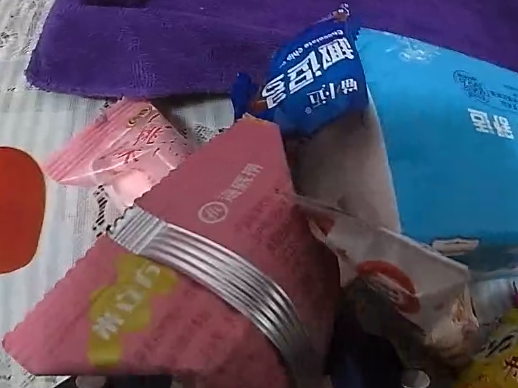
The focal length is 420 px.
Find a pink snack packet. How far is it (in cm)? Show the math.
Position in the image: (127, 151)
Endpoints: (84, 186), (165, 117)
Size in pixels = sqrt((165 - 84)^2 + (186 - 117)^2) = 106 px
Actual size: about 3.7 cm
Depth = focal length * actual size / size in pixels = 420 * 3.7 / 106 = 14.7 cm
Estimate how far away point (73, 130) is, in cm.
15.6
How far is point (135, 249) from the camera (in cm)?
7.7
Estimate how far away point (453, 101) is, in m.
0.127
